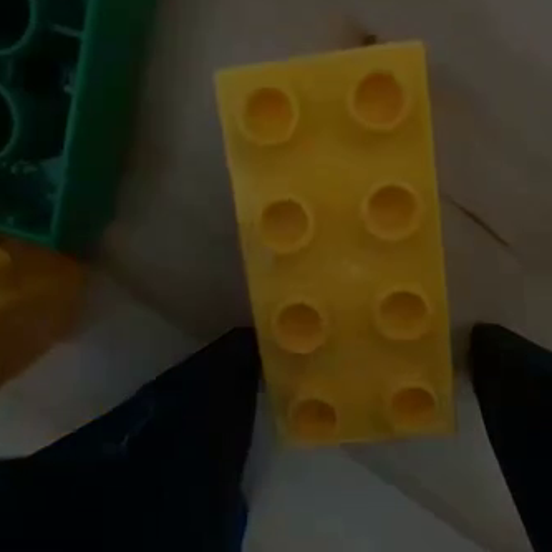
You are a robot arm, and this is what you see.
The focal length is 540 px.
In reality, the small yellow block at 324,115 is thirty-one millimetres wide.
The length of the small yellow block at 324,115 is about sixty-two millimetres.
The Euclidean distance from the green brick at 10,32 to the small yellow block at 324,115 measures forty-six millimetres.
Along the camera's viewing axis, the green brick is seventy-six millimetres out.
